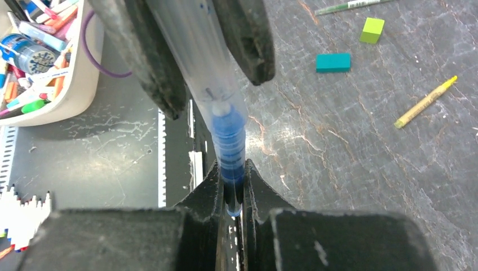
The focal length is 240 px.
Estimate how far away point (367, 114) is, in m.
0.355
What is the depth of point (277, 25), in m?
0.430
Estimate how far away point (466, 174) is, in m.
0.307
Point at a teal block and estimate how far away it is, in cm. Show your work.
Position in the image: (332, 62)
Edge pixels: (316, 63), (350, 62)
Size in the image = √((350 − 316)² + (63 − 62)²) = 34 px
Real size ≈ 4.9 cm
Depth = focal length × real size / size in the image = 240 × 4.9 / 34 = 34.6 cm
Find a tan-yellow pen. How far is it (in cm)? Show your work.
Position in the image: (425, 101)
Edge pixels: (396, 126), (457, 76)
Size in the image = √((457 − 396)² + (126 − 76)²) = 79 px
Real size ≈ 10.7 cm
Depth = focal length × real size / size in the image = 240 × 10.7 / 79 = 32.5 cm
